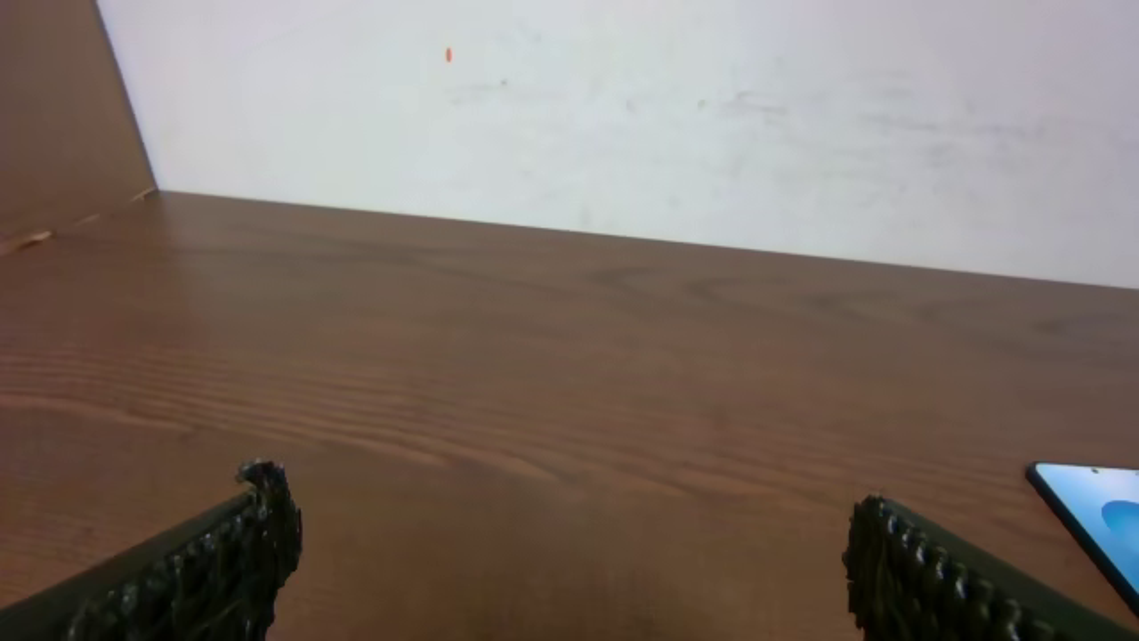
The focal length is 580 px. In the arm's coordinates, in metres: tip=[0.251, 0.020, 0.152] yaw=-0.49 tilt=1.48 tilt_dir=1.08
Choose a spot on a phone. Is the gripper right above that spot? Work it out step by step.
Phone: pixel (1090, 495)
Going straight down, the gripper lands: below the picture
Gap right in the picture ≈ 0.301 m
Gap up in the picture ≈ 0.162 m
Picture right, in the arm's axes = (cos(yaw), sin(yaw)) = (cos(-0.49), sin(-0.49)) = (0.882, -0.471)
Picture up, in the arm's axes = (-sin(yaw), cos(yaw)) = (0.471, 0.882)
Move = gap right * picture right + gap up * picture up = 0.301 * (0.882, -0.471) + 0.162 * (0.471, 0.882) = (0.342, 0.001) m
Target = tip + move = (0.251, 0.020) + (0.342, 0.001) = (0.593, 0.021) m
Length of the move = sqrt(0.342^2 + 0.001^2) = 0.342 m
Lined up (within 0.02 m)? 0.342 >= 0.02, so no
